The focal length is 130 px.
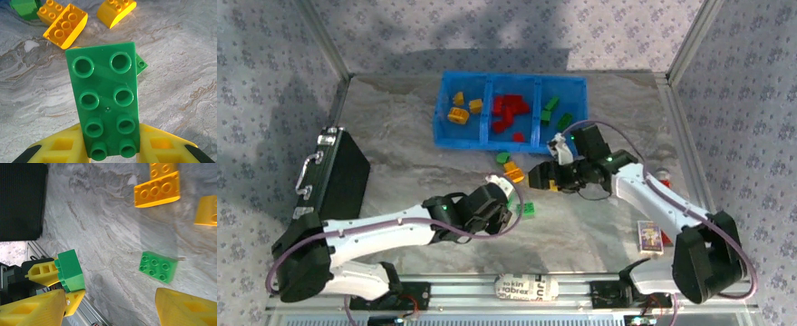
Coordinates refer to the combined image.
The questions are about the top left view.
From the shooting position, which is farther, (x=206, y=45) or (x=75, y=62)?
(x=206, y=45)

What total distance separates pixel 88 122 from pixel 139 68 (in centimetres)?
13.3

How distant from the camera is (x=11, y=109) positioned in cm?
18.0

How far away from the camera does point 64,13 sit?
19.3cm

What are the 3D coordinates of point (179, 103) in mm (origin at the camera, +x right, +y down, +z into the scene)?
(104, 32, 198)

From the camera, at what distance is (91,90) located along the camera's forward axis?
0.060 metres

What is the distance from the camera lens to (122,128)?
0.069 meters

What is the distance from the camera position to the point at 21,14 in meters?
0.194

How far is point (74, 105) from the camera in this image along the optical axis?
187mm

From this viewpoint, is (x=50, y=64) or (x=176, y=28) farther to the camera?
(x=176, y=28)

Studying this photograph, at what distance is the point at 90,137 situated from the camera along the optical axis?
0.246 ft

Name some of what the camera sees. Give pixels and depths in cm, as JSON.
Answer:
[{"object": "green lego", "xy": [105, 98], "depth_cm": 6.3}]

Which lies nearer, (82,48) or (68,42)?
(82,48)

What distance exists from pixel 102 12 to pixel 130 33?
5.4 centimetres

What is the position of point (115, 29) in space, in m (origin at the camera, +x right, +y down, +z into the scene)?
(0.009, -0.085, 0.215)

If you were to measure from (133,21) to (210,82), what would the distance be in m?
0.157

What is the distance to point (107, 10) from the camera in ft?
0.659

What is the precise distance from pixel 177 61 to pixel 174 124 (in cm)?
9.7
